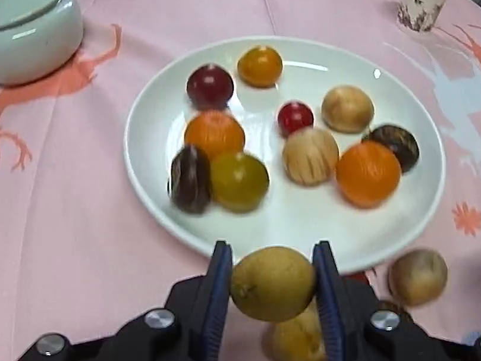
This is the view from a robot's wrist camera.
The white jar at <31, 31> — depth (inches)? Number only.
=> 11.9
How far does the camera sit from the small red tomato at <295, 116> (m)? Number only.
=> 0.291
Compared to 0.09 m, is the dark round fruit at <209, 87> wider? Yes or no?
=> No
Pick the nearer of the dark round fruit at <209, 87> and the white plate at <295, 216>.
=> white plate
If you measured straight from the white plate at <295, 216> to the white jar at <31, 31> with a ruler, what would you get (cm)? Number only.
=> 31.9
